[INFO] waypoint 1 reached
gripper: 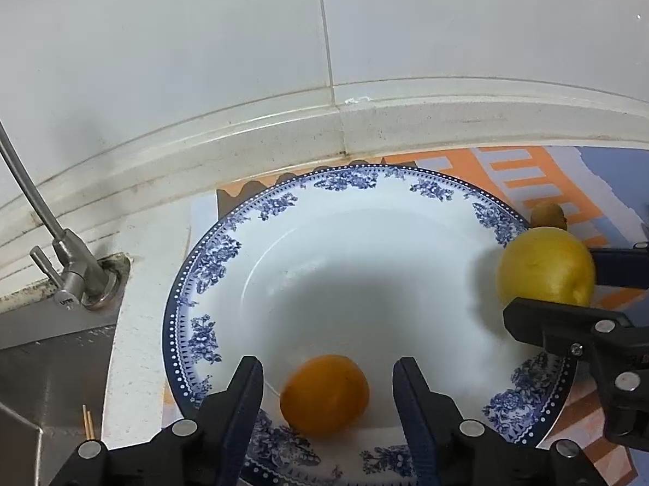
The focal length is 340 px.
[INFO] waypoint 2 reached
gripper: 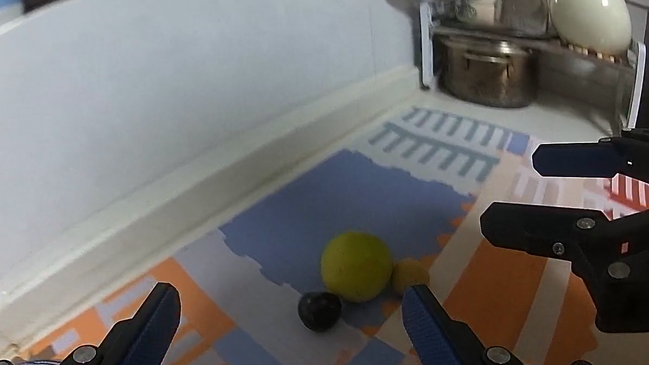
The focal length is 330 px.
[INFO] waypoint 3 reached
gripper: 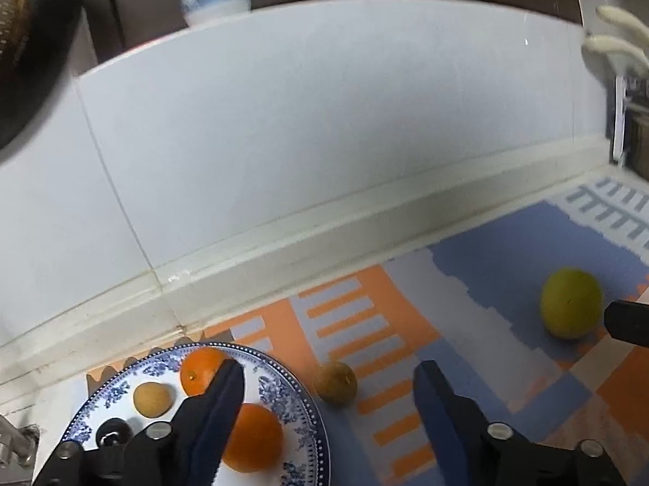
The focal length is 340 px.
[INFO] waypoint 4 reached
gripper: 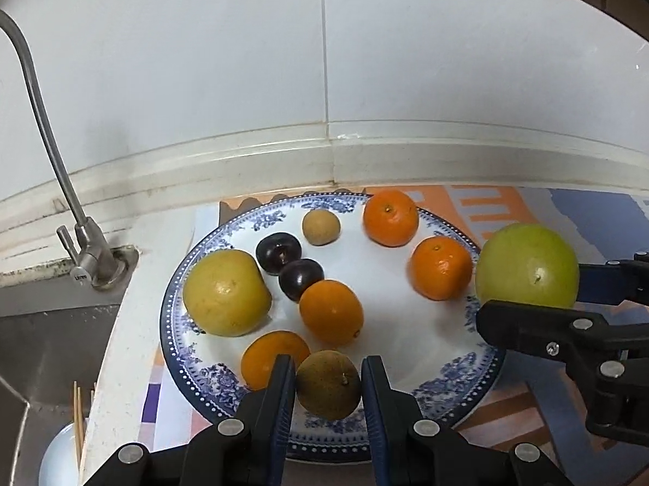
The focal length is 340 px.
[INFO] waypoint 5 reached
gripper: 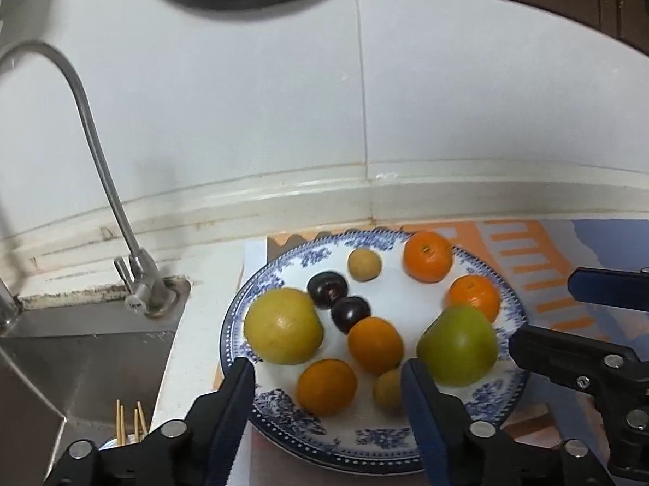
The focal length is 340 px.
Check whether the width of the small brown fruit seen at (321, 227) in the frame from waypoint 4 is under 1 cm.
No.

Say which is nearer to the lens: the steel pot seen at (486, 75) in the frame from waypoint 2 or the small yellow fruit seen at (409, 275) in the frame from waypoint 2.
The small yellow fruit.

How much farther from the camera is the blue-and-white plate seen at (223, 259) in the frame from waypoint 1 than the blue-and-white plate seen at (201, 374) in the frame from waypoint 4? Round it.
3 cm.

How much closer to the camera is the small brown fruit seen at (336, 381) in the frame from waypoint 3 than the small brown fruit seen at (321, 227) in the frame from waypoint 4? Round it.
5 cm.

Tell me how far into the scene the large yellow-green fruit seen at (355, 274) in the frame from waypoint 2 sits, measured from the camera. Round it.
~20 cm.

